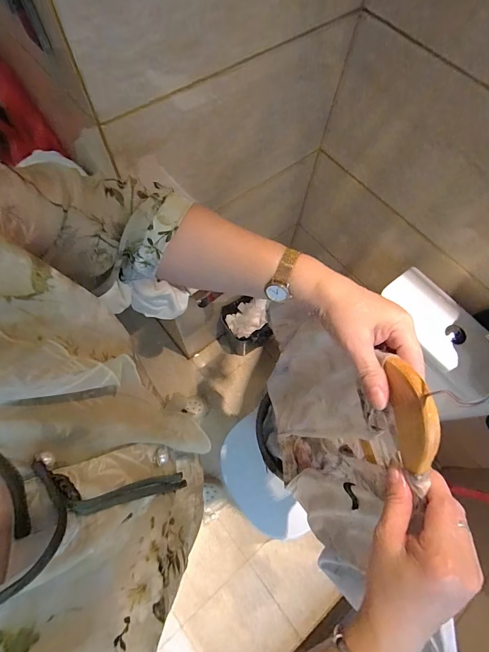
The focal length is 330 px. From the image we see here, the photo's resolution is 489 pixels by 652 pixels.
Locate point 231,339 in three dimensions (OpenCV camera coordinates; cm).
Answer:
(-5.9, 6.4, 152.6)

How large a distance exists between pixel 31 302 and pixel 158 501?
169 mm

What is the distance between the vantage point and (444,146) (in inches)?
26.40

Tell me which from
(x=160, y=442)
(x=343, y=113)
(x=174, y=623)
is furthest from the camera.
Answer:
(x=174, y=623)

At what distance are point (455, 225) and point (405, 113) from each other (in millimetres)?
263

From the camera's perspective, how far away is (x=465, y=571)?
0.790 feet

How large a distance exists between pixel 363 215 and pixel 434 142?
0.793 feet

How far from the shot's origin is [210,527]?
123.9 centimetres

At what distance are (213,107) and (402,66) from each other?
0.39m

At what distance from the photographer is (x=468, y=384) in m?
0.70

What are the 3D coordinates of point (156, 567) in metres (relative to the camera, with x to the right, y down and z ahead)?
(-0.057, 0.156, 0.212)

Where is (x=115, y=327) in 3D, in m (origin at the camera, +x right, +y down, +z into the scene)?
(-0.110, 0.001, 0.279)

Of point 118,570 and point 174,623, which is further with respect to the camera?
point 174,623

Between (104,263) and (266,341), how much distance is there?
47.95 inches

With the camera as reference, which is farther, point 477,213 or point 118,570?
point 477,213

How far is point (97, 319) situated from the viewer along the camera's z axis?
0.853 feet

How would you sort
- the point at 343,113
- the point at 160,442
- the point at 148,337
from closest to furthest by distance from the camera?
the point at 160,442 → the point at 343,113 → the point at 148,337

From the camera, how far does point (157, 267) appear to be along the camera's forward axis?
0.34 metres

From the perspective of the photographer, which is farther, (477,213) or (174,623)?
(174,623)

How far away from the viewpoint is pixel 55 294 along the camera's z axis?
0.22 metres

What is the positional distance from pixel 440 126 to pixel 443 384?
1.734 ft

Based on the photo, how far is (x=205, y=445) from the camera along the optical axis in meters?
0.30

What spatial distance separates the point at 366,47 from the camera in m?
0.66
